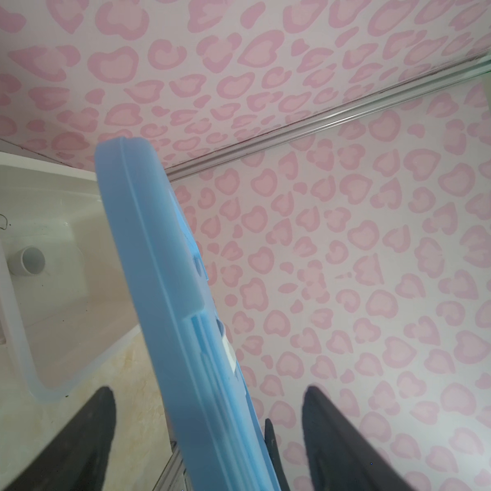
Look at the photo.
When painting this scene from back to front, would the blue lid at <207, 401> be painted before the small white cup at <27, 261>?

no

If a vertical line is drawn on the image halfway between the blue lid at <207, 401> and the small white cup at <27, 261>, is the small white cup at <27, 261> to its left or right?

left

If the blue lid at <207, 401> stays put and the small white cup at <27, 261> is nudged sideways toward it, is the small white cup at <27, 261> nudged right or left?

right

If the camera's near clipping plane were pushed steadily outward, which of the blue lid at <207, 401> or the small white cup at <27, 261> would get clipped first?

the blue lid

